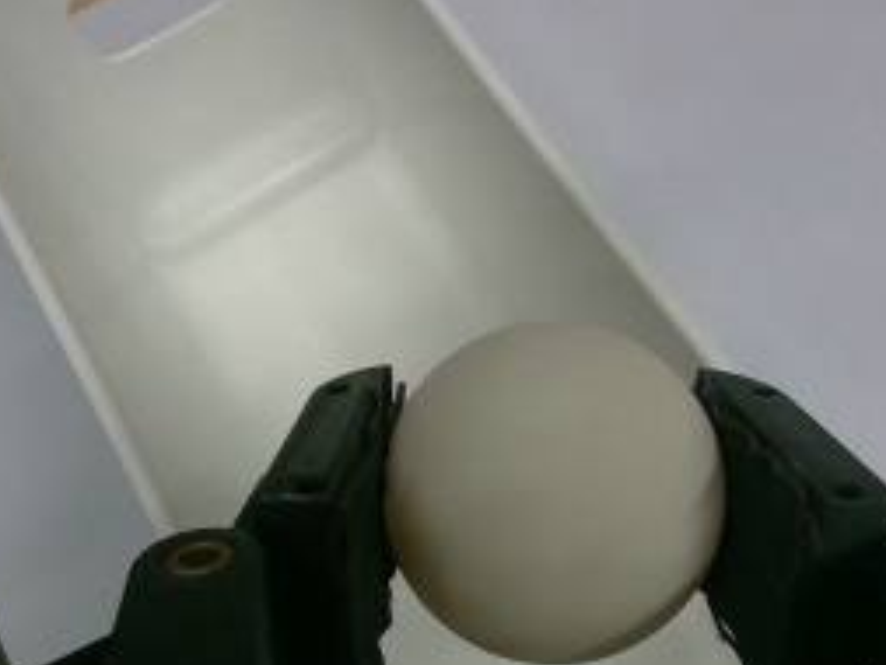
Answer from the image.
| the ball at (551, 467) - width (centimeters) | 4.0 |
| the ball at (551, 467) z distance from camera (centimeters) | 8.5 |
